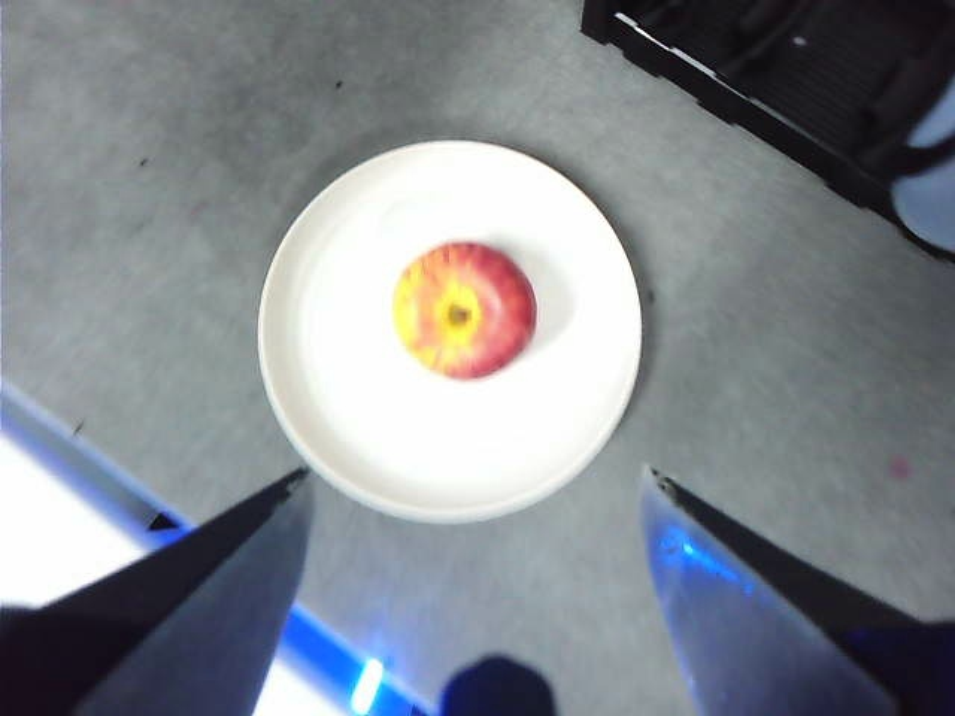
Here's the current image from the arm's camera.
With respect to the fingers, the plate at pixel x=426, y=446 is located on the left.
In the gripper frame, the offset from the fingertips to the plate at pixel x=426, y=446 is 3.3 cm to the left, 10.4 cm down and 20.5 cm forward.
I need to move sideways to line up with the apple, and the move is 1.0 cm to the left.
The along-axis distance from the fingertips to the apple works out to 18.8 cm.
